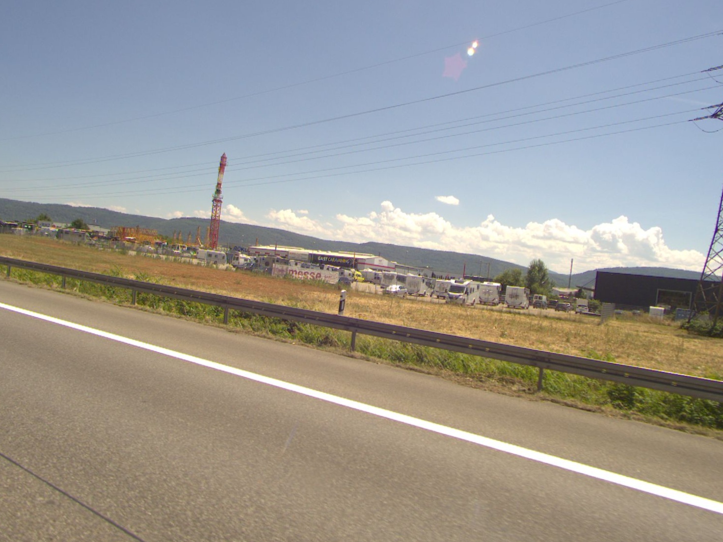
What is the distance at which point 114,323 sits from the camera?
34.2 ft

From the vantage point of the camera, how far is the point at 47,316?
10.2 metres

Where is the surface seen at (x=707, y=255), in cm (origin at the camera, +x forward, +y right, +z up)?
(5192, 3654, 156)

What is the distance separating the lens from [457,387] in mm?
8284

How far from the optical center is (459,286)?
54872mm

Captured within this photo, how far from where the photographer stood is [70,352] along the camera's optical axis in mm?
7000

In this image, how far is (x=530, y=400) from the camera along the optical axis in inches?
313

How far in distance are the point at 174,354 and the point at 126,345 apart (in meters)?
0.78

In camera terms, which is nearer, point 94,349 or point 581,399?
point 94,349

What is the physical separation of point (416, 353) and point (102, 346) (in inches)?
304

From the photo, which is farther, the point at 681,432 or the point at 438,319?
the point at 438,319

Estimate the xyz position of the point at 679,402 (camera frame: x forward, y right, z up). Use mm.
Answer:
(9049, 5895, -2356)

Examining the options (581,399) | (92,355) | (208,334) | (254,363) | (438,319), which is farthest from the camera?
(438,319)

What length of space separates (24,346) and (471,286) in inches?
2044

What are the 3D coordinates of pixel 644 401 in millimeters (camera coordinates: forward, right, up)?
(9749, 5660, -2524)

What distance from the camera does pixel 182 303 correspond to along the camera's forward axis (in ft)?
51.8

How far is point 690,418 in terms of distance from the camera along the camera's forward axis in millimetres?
8912

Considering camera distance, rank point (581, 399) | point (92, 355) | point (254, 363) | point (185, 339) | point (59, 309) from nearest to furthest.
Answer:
point (92, 355)
point (254, 363)
point (581, 399)
point (185, 339)
point (59, 309)

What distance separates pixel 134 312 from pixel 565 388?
36.9ft

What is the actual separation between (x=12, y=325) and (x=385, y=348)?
8.02 metres

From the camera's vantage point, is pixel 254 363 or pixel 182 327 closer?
pixel 254 363

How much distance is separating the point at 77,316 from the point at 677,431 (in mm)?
11698

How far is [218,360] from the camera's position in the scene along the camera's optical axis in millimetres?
7818
